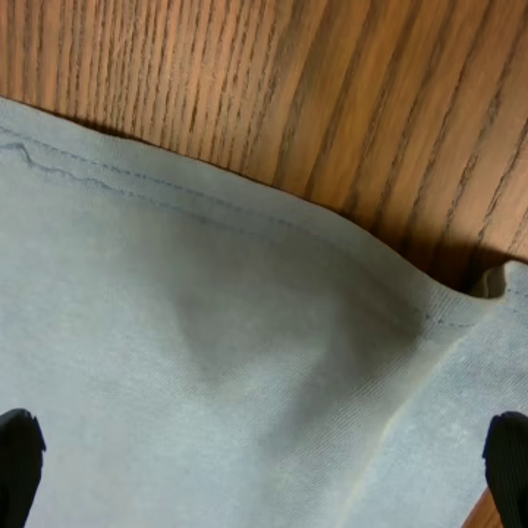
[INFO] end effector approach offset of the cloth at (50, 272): 2.7 in
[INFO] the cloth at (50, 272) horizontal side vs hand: left
